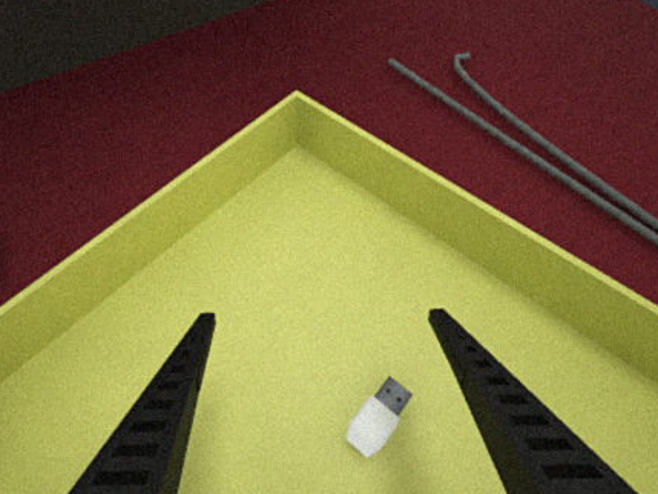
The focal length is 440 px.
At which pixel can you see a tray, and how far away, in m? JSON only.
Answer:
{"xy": [302, 358], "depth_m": 0.203}

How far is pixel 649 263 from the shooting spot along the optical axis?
0.792ft

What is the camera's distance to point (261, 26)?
13.39 inches

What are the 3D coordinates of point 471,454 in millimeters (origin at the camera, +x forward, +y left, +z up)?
(187, -57, -84)

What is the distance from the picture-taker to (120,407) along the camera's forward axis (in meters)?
0.19

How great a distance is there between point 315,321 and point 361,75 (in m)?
0.19

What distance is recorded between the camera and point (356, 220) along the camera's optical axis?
0.24 m

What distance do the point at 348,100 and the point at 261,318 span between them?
0.549 ft

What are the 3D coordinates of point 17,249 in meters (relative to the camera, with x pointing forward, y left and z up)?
(0.228, 0.174, -0.001)

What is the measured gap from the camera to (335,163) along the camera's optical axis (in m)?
0.26

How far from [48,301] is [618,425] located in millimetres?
248

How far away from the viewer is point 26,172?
0.26 metres

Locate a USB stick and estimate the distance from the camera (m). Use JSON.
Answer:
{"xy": [378, 418], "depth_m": 0.184}

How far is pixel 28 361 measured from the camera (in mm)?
195

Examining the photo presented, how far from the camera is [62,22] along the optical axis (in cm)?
43.4
